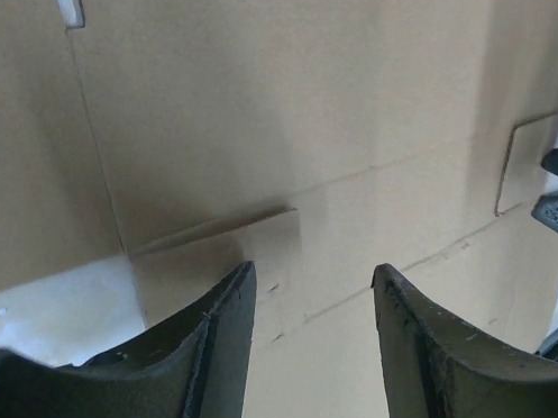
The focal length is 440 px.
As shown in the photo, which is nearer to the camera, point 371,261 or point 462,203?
point 371,261

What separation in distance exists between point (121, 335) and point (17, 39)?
0.088 metres

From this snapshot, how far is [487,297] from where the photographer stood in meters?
0.289

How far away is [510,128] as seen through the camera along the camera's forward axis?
22.6cm

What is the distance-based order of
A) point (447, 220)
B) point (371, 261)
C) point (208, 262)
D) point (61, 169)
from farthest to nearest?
point (447, 220)
point (371, 261)
point (208, 262)
point (61, 169)

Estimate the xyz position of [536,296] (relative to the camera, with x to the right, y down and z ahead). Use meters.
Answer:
(0.213, 0.072, 0.343)

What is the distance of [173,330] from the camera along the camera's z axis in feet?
0.301

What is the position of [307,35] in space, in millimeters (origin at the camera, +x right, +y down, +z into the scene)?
(9, -55, 139)

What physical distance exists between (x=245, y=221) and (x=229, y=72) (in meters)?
0.050

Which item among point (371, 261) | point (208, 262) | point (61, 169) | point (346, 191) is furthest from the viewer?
point (371, 261)

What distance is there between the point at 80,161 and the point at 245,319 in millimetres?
62

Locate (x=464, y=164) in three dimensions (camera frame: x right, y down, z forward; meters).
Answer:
(0.093, -0.022, 0.213)

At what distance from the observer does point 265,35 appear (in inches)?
5.16

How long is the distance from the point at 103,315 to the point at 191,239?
0.034 metres

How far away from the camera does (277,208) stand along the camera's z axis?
0.518ft

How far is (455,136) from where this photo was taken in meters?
0.201

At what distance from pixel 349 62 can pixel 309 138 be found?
30 mm

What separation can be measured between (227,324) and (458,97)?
0.148m

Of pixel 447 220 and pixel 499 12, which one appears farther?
pixel 447 220

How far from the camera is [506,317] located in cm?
32.4

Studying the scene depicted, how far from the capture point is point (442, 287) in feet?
0.808

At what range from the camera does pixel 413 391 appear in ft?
0.290

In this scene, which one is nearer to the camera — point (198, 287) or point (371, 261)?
point (198, 287)
